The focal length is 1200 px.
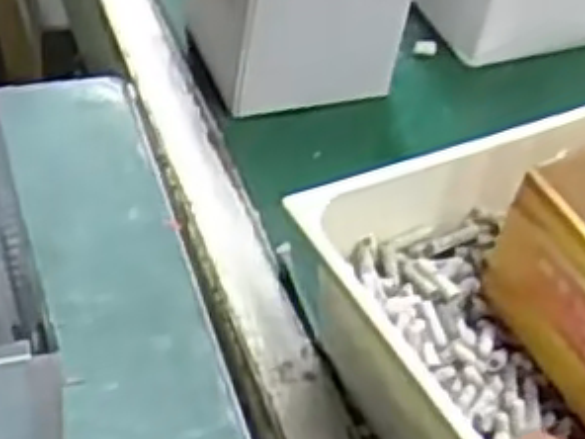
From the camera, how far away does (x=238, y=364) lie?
2.350 feet

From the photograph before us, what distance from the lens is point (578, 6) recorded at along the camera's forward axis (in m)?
0.972

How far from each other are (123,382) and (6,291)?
4.09 inches

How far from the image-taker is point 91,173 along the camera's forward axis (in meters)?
0.819

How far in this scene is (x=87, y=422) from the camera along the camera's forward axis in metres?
0.668

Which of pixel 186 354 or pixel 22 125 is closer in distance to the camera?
pixel 186 354

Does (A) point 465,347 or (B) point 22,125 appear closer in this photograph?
(A) point 465,347

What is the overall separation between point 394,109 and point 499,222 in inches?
9.27

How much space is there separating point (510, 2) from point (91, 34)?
339 millimetres

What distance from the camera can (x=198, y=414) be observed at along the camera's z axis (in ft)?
2.249

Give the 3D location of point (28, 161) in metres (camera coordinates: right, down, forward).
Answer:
(-0.182, -0.040, 0.821)

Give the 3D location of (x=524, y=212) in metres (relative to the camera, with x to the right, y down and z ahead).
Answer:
(0.127, -0.004, 0.672)

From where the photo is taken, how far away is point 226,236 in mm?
784

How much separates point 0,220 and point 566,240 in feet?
1.161

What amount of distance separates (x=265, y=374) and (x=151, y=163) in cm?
19.8

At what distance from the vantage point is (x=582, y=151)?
26.88 inches

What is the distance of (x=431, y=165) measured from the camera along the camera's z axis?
71.6 centimetres

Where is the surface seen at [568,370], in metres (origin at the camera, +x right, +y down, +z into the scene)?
(0.148, 0.082, 0.660)

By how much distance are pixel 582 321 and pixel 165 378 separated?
0.772 ft

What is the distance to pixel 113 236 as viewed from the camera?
2.550 feet
